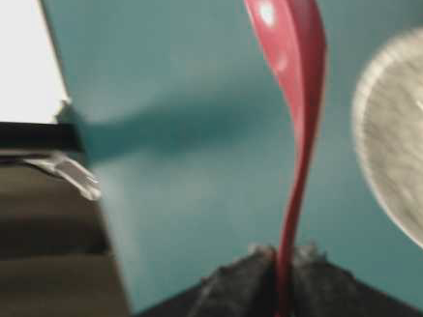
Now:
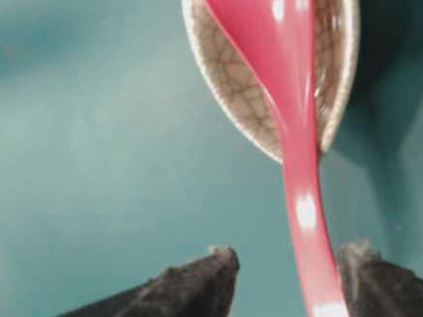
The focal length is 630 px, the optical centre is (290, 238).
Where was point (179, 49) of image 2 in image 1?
[335, 145]
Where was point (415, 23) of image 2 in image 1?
out of view
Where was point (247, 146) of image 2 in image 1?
[392, 230]
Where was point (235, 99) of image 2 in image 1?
[390, 194]
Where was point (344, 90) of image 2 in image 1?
out of view
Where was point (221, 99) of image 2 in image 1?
[378, 194]
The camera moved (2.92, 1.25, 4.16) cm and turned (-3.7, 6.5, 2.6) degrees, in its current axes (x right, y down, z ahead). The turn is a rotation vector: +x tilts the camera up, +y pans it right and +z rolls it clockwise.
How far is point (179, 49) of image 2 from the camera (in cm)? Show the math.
Same point in image 1: (335, 145)
Lens distortion: small
With the camera's turn undone = (335, 145) rotated by (3.7, -6.5, -2.6) degrees = (258, 103)
Disparity in x = 258 - 179 = 79 px
Pixels from centre = 258 - 290 = -32 px
Depth = (focal length × move right - pixels from centre × move ahead) / disparity = (630 × 2.92 - (-32) × 4.16) / 79 = (1839.6 - (-133.12)) / 79 = 1972.72 / 79 = 25.0 cm
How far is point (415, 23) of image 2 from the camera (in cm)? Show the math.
Same point in image 1: out of view, so can't triangulate
Depth by eye ≈ 20.0 cm
